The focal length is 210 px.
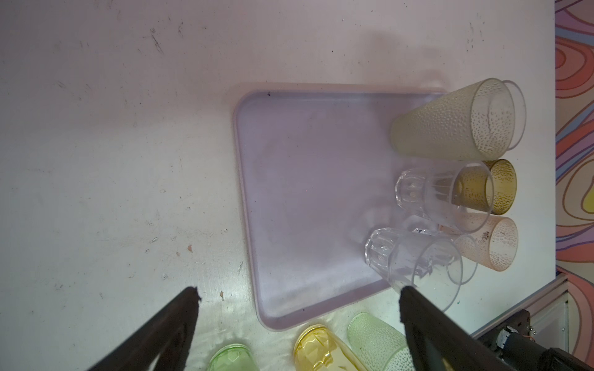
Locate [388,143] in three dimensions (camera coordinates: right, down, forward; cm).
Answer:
(13.5, -5.4, 31.1)

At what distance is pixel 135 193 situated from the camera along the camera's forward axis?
0.204 meters

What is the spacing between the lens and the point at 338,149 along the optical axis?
0.920 ft

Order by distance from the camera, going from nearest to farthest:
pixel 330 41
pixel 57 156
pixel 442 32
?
pixel 57 156, pixel 330 41, pixel 442 32

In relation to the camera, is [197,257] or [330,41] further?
[330,41]

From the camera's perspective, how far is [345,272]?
29.3cm

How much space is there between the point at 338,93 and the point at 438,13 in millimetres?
242

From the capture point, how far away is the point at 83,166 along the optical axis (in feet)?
0.619

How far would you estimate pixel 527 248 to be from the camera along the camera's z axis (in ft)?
1.535

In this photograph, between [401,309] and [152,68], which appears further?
[152,68]

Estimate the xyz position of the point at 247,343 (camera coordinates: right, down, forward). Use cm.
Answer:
(-6.1, 18.2, 25.0)

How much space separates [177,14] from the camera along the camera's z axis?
0.209 metres

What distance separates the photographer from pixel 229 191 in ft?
0.767

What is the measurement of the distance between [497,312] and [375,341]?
0.365 metres

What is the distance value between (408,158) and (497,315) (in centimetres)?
40.2

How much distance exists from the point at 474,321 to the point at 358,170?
0.397 metres

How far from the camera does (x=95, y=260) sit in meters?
0.195

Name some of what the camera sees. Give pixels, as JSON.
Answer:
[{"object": "tall pale green glass", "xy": [450, 122]}, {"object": "pink dimpled glass", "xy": [498, 248]}]
